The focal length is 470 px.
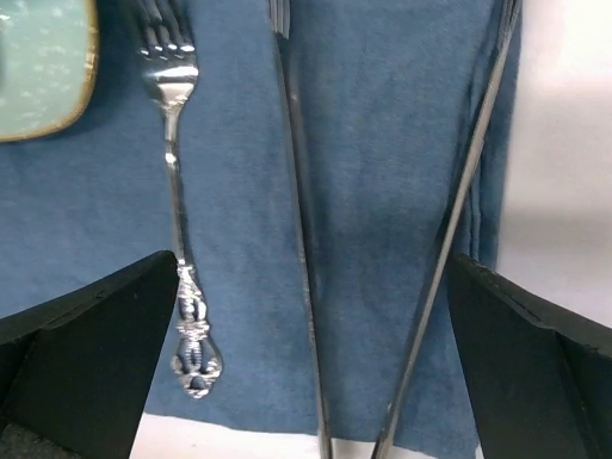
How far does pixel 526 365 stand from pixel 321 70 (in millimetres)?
138

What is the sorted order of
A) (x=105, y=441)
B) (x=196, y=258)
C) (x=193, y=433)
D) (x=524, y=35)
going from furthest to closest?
(x=193, y=433)
(x=196, y=258)
(x=524, y=35)
(x=105, y=441)

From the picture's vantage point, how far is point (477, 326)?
119 millimetres

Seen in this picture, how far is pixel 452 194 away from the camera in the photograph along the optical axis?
0.185m

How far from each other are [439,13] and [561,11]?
4.7 cm

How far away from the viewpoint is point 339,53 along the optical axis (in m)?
0.184

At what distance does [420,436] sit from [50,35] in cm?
24.0

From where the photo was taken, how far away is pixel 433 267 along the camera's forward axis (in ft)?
0.634

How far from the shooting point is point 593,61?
170 mm

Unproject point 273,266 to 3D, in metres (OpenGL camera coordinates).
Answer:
(-0.014, -0.016, -0.210)

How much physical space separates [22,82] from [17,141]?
2.7 cm

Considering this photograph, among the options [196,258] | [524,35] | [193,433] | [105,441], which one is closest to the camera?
[105,441]

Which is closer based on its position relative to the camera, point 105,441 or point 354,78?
point 105,441

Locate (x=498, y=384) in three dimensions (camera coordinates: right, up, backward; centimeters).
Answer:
(4.4, -3.5, -10.6)

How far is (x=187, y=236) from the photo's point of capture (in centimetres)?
21.6

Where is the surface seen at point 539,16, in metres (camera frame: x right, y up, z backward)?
(0.090, 0.082, -0.171)

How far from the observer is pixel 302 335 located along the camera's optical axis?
214mm

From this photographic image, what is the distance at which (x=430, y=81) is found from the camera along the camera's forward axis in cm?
17.7

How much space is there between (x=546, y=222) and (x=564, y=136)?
3.5 centimetres

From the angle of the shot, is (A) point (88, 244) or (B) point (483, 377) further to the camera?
(A) point (88, 244)

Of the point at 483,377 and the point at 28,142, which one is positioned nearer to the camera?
the point at 483,377

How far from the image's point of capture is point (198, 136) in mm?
205

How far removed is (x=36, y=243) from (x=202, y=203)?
0.287 feet
